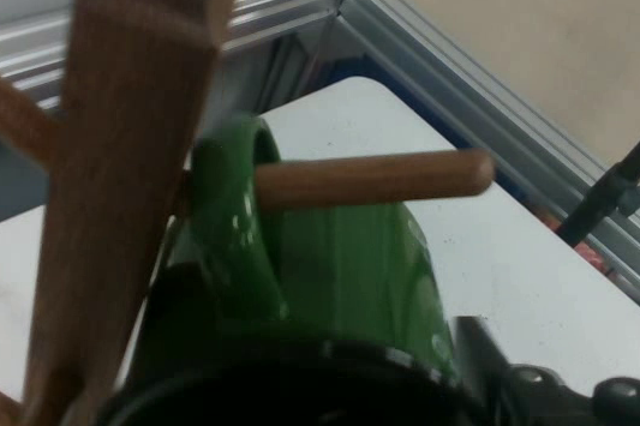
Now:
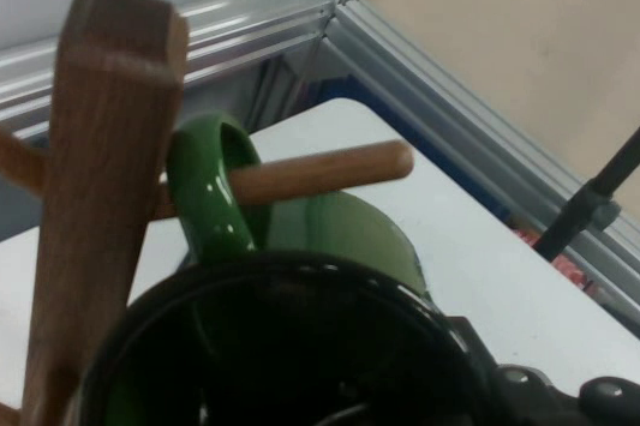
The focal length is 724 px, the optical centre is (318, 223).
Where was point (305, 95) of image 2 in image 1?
[317, 74]
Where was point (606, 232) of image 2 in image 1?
[631, 219]
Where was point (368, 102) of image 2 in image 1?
[385, 82]
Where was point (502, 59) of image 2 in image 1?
[523, 39]
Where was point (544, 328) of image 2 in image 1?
[570, 317]
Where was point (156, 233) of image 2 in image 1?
hidden
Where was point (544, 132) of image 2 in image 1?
[566, 115]
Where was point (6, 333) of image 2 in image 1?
[12, 314]
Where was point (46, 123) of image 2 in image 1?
[53, 98]
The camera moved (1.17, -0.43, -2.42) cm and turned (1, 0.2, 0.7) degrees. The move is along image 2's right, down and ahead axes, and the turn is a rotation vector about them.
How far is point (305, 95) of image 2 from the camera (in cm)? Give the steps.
In image 1: (317, 74)
Lens distortion: small
Without the rotation = (317, 74) rotated by (-1, -0.2, -0.7) degrees = (313, 87)
Parallax in x = 313 - 305 = 8 px, too small to triangulate
Depth ≈ 104.2 cm
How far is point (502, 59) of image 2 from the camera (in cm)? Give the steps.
In image 1: (523, 39)
Lens distortion: small
Without the rotation = (523, 39) rotated by (-1, -0.2, -0.7) degrees = (517, 50)
Parallax in x = 517 - 502 = 15 px
Pixels from centre = 517 - 318 = 199 px
Depth = (focal length × move right - pixels from centre × move ahead) / parallax = (724 × 1.17 - 199 × (-2.42)) / 15 = (847.08 - (-481.58)) / 15 = 1328.66 / 15 = 88.6 cm
